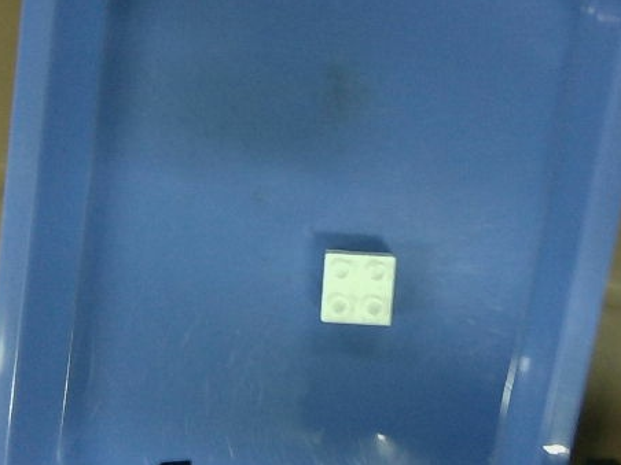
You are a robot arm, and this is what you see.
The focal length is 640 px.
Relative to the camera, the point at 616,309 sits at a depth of 30.7 cm.
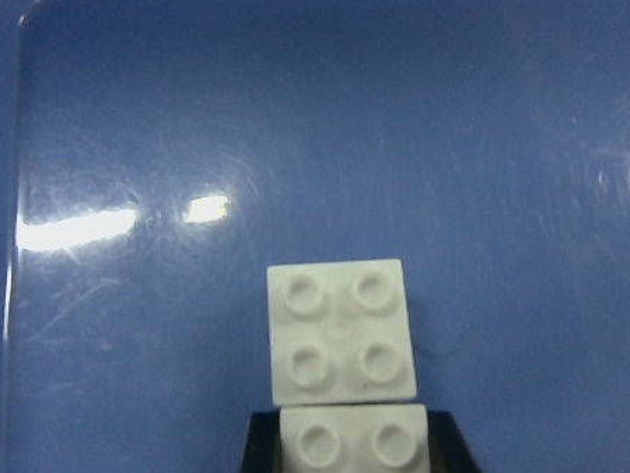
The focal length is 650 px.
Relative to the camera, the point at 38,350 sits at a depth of 16.5 cm.
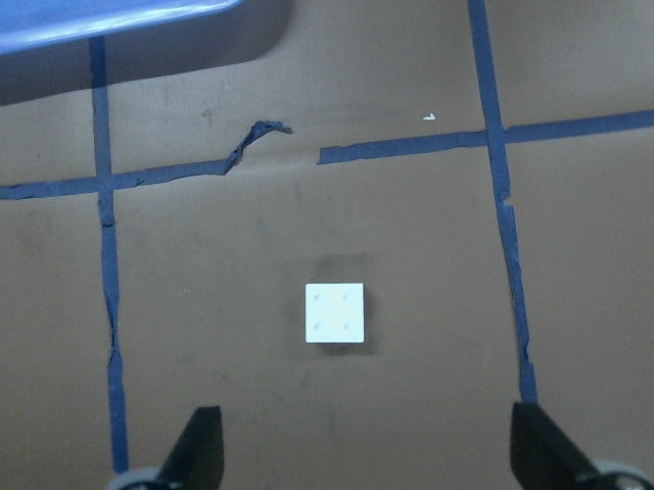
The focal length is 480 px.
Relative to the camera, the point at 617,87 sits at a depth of 27.5 cm.
